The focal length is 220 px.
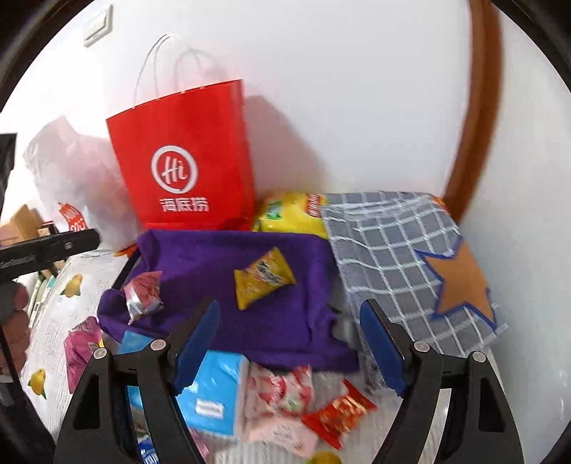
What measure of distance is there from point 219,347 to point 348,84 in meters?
0.459

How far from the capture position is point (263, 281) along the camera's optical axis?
28.4 centimetres

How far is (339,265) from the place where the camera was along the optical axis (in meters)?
0.286

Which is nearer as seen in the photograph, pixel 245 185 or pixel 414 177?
pixel 245 185

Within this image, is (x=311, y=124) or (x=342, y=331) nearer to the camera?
(x=342, y=331)

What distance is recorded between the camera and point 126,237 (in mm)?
366

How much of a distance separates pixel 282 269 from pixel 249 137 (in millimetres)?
256

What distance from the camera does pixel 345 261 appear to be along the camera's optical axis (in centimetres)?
28.4

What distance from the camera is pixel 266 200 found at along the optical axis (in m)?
0.416

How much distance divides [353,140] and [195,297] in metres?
0.395

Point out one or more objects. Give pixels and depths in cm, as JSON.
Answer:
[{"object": "purple cloth", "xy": [214, 264], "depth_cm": 34.8}, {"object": "crumpled pink snack packet", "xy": [143, 296], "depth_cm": 24.2}, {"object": "yellow snack packet", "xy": [264, 277], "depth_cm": 28.3}, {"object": "red paper bag", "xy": [186, 157], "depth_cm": 28.0}]

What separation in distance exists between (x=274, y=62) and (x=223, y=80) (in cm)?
9.3

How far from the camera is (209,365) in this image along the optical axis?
6.97 inches

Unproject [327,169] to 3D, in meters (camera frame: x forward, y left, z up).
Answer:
(0.425, -0.076, 0.149)

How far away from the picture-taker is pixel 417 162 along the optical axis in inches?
15.96

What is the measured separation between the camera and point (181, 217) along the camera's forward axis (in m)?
0.356

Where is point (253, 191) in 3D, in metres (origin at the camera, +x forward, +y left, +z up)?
(0.420, 0.070, 0.102)

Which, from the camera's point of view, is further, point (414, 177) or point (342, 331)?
point (414, 177)
